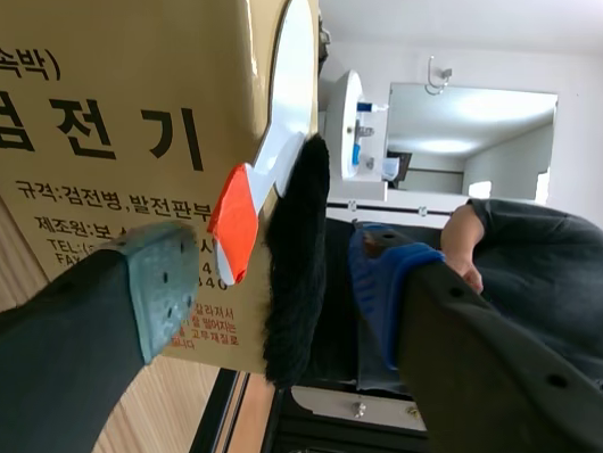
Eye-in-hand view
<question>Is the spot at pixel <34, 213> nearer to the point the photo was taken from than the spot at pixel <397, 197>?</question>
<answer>Yes.</answer>
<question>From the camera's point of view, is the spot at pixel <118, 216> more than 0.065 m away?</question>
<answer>Yes.</answer>
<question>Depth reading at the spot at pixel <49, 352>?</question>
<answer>Looks like 0.082 m.</answer>
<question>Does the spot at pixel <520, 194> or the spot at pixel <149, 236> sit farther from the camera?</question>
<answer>The spot at pixel <520, 194>, I'd say.</answer>
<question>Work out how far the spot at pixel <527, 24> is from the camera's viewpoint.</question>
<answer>About 2.157 m.</answer>
